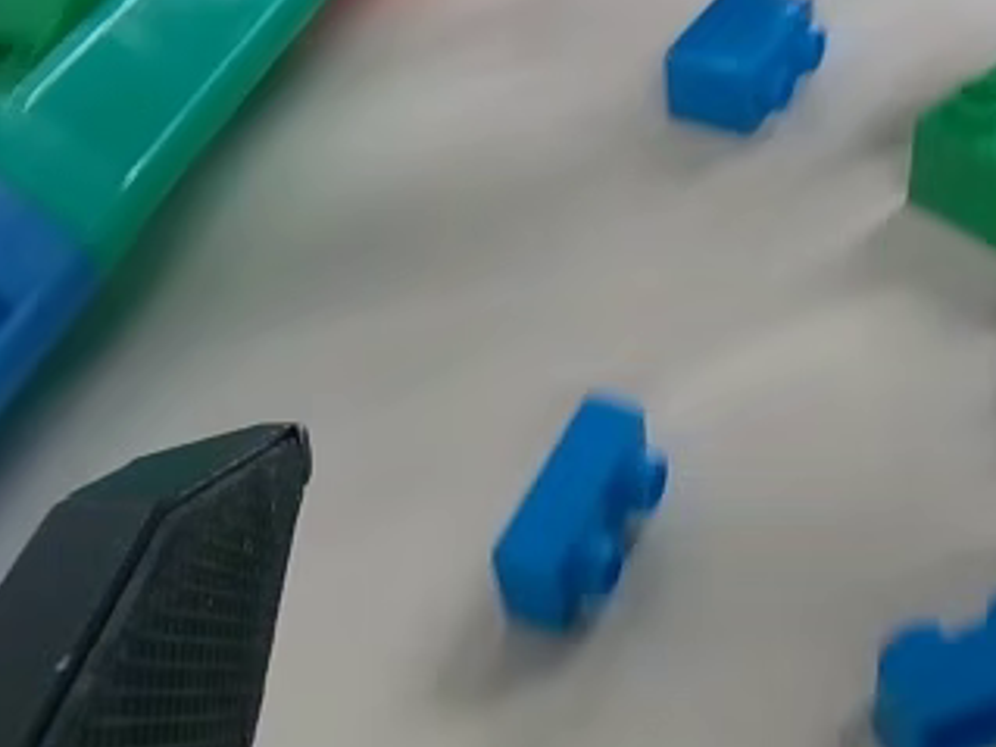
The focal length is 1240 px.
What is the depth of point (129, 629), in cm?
6.7
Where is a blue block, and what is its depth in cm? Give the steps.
Pixel: (563, 548)
Opposite edges: (523, 619), (642, 421)
Span in the image = sqrt((642 - 523)**2 + (619 - 421)**2) = 231 px
Physical span ~ 3.3 cm
Depth = focal length * physical span / span in the image = 1240 * 3.3 / 231 = 17.7 cm
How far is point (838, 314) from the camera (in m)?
0.22
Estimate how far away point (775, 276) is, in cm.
22.5
